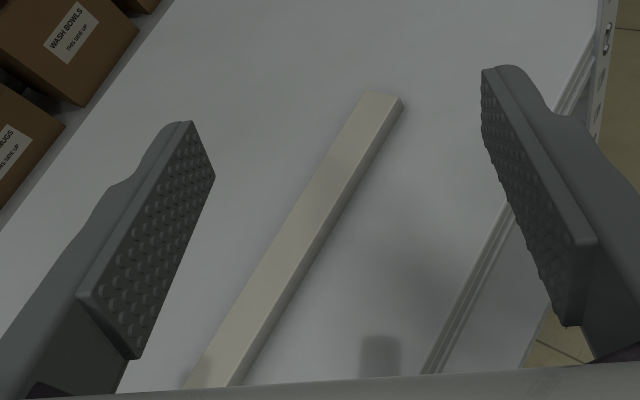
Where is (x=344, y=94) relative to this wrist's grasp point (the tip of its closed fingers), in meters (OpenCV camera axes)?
(0.012, -0.050, 0.184)

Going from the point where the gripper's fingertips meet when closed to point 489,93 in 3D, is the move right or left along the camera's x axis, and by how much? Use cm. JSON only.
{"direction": "right", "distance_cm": 3.9}

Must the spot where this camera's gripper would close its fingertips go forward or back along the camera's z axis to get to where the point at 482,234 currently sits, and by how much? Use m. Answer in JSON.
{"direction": "forward", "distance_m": 0.100}

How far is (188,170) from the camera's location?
134 millimetres

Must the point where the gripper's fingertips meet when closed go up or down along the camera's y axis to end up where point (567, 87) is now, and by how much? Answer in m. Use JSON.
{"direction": "up", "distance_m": 0.040}

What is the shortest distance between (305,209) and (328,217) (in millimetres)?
16

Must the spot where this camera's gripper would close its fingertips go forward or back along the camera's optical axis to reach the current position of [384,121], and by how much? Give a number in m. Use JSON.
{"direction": "forward", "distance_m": 0.141}

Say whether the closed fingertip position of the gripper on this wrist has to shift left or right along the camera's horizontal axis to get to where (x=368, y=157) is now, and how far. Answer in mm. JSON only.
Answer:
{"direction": "right", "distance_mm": 25}

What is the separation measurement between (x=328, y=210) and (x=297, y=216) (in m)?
0.020

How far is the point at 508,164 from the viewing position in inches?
4.22

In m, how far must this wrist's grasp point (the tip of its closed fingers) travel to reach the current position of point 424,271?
0.131

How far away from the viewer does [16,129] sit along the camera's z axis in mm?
1148

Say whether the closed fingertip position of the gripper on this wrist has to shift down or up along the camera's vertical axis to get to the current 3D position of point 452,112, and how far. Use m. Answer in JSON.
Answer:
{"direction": "up", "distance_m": 0.030}

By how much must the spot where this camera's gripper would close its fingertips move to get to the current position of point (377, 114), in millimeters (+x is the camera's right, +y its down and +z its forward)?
(31, -29, 144)

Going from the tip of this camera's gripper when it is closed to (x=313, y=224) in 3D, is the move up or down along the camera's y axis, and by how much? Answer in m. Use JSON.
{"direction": "down", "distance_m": 0.038}

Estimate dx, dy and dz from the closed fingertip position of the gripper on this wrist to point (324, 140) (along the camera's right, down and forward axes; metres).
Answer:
(-0.002, -0.017, 0.172)

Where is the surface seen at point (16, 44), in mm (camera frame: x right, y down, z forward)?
(-701, -359, 1073)

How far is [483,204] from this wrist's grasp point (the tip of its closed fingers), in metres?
0.138

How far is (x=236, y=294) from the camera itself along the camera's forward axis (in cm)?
29.1

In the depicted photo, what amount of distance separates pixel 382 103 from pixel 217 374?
0.186 meters
